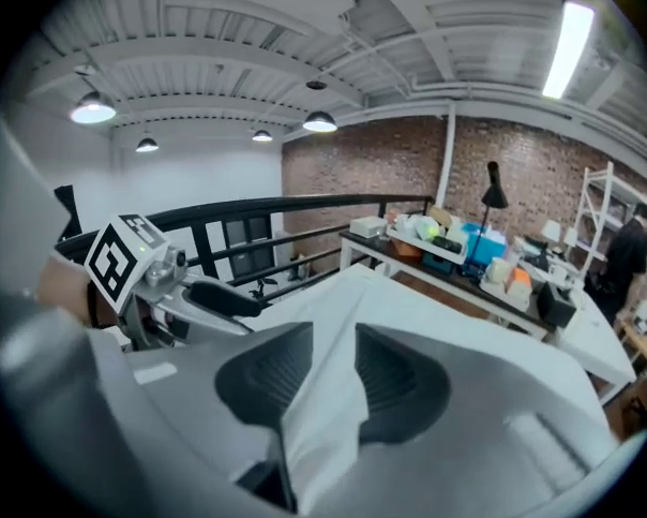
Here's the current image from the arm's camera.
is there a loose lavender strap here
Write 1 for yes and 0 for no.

0

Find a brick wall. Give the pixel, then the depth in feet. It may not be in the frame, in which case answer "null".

363,172, 10 feet

